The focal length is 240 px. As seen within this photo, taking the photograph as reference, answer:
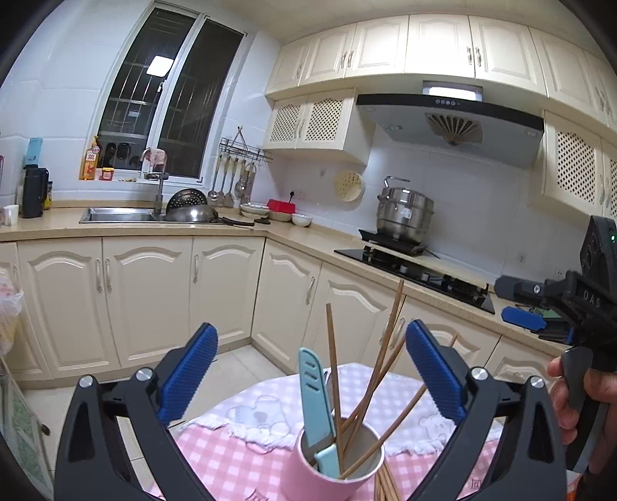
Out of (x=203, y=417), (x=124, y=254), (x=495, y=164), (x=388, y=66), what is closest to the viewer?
(x=203, y=417)

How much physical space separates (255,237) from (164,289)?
0.555 m

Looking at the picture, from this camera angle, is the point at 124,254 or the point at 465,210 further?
the point at 465,210

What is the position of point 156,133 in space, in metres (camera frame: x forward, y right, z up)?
(1.145, -1.005, 0.807)

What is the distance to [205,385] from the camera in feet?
3.395

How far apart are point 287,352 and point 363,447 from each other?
116.8 centimetres

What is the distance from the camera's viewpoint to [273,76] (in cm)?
146.5

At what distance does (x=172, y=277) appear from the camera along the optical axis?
37.48 inches

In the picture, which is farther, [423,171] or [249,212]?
[249,212]

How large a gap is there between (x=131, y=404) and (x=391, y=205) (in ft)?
3.693

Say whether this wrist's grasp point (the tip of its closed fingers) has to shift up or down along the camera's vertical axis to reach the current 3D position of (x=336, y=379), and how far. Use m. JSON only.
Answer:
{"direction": "down", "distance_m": 0.076}

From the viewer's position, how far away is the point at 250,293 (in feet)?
4.467

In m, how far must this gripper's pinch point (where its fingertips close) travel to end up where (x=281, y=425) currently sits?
0.248

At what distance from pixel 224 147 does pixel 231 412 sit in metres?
1.654

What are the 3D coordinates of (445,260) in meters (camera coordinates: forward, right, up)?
(1.233, 0.784, -0.014)

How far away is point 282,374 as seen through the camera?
1296 millimetres

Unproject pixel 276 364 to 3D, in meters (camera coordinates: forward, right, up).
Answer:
(1.345, -0.210, -0.655)

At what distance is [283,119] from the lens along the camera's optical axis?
1564 millimetres

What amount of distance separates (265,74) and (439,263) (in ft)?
5.997

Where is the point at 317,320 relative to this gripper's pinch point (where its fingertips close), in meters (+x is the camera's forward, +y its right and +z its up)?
(0.980, 0.032, -0.266)

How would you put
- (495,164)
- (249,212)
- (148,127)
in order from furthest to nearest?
(249,212)
(148,127)
(495,164)

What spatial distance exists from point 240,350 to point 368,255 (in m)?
1.002

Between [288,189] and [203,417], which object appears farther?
[288,189]

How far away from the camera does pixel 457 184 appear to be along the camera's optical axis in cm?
115.0

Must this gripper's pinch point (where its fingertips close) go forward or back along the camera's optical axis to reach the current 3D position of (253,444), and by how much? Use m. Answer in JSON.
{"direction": "forward", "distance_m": 0.097}

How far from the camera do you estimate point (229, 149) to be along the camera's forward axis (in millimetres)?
1520

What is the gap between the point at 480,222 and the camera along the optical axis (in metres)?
1.081
